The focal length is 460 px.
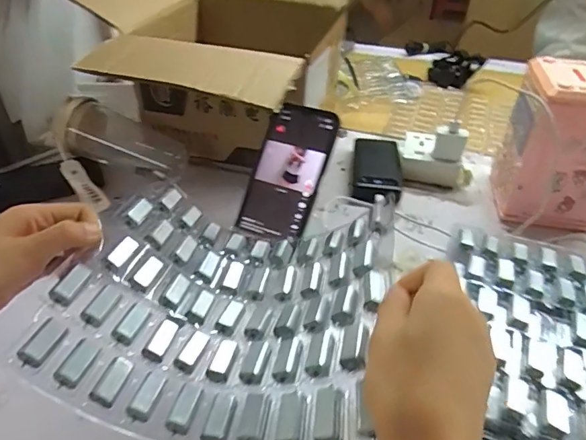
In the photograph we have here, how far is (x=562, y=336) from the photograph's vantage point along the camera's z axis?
0.351 meters

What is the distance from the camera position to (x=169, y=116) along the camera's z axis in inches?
27.32

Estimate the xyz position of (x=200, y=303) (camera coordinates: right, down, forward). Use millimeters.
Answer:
(-70, 63, 339)

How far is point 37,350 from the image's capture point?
0.256 m

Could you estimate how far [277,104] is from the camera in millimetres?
524

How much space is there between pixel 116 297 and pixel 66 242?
4.9 centimetres

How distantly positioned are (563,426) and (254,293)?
0.745 ft

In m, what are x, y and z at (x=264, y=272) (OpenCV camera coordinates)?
(-0.024, 0.044, 0.379)

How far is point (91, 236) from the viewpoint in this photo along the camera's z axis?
1.019 feet

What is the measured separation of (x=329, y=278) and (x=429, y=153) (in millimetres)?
419

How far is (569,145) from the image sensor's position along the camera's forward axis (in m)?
0.555

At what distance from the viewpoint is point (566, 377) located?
1.044ft

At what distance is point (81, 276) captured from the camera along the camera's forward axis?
296 mm

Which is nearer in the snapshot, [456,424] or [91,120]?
[456,424]

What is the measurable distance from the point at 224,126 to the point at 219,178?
93 mm

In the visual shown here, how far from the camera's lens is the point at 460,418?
0.581 feet

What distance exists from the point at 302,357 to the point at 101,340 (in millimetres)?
130

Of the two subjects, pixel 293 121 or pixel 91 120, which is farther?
pixel 91 120

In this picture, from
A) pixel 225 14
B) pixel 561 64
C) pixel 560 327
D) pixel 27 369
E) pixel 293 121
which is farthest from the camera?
pixel 225 14

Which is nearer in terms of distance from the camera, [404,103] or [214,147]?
[214,147]

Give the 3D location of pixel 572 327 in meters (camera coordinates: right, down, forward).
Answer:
(0.216, 0.084, 0.358)

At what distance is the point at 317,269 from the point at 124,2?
0.680m

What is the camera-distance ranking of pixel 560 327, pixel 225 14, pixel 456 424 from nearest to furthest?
pixel 456 424 → pixel 560 327 → pixel 225 14
